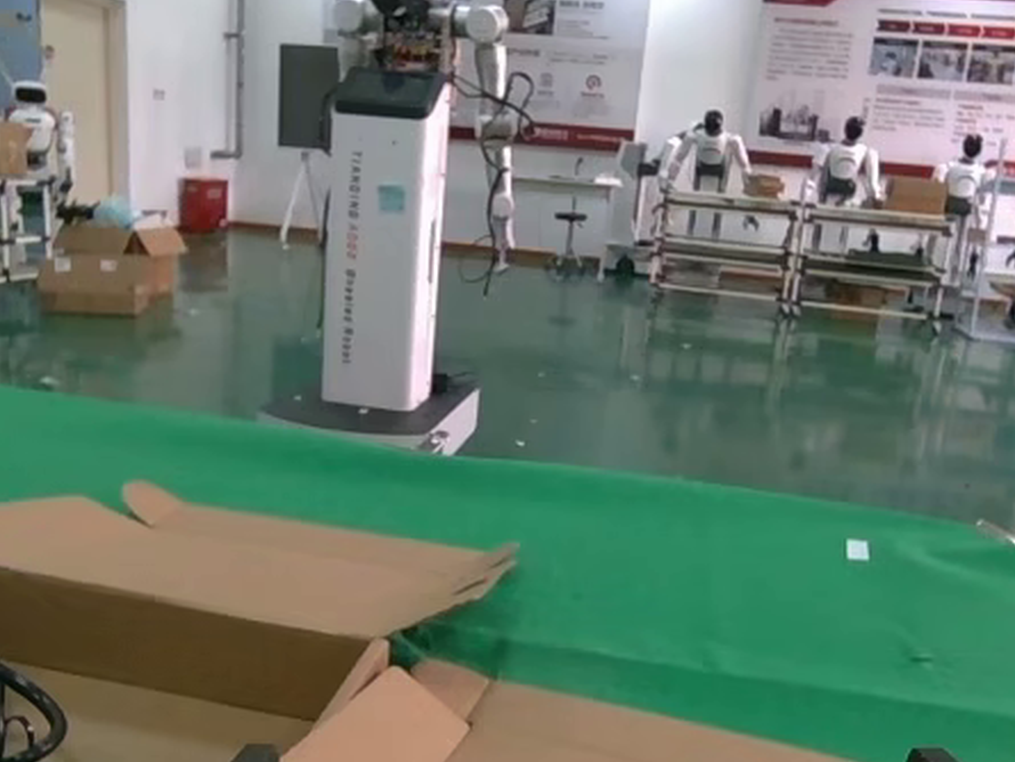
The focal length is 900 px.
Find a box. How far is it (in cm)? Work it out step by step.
Location: (106, 268)
Opposite edges: (42, 268), (174, 272)
Size in pixels = √((174 − 42)² + (272 − 268)²) = 132 px
Actual size ≈ 69.7 cm
Distance = focal length × actual size / size in pixels = 900 × 69.7 / 132 = 475.2 cm
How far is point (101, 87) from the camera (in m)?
6.24
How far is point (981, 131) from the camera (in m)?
6.18
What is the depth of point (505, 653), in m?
0.53
